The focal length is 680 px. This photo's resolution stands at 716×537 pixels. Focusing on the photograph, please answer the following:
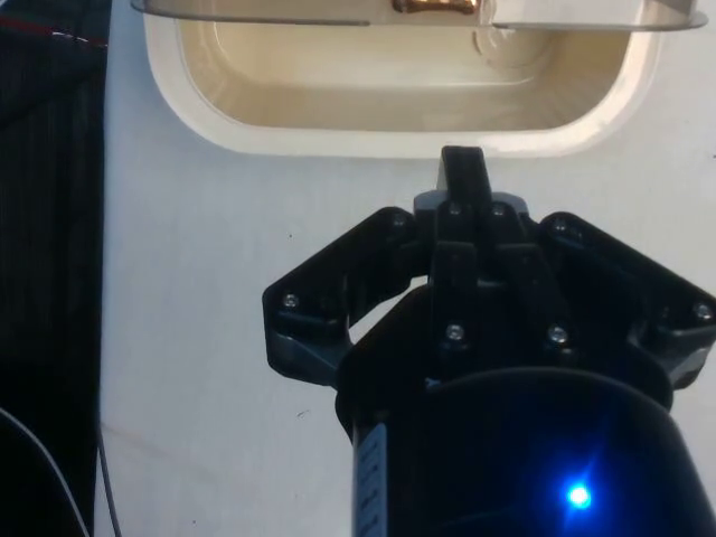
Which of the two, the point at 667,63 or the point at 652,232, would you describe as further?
the point at 652,232

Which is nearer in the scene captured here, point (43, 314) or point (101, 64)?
point (101, 64)

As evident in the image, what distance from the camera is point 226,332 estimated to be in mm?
723

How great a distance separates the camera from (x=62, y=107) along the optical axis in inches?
51.58

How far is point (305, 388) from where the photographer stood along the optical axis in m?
0.757

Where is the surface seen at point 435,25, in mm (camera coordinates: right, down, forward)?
(38, -128, 344)

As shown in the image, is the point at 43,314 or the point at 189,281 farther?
the point at 43,314

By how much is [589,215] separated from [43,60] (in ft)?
3.832

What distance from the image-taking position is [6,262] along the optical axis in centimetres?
145.5

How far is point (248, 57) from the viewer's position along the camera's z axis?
59.2 centimetres

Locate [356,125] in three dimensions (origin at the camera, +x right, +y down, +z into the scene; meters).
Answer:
(-0.003, -0.118, 0.521)

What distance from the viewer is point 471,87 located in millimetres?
610

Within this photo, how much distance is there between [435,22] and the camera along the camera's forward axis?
1.122 ft

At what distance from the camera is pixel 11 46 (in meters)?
1.356

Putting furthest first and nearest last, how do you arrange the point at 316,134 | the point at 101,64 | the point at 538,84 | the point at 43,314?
the point at 43,314 > the point at 101,64 > the point at 538,84 > the point at 316,134

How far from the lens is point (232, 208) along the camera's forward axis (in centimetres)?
66.0

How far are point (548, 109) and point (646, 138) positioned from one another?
144 millimetres

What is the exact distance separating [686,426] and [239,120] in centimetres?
59.7

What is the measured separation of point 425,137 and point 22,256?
1.215 metres

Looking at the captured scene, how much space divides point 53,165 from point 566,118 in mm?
1151

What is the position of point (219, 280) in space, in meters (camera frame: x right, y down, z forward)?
(-0.143, 0.000, 0.694)

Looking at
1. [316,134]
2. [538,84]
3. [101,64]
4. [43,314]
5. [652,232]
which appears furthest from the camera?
[43,314]

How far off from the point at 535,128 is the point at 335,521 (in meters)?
0.554
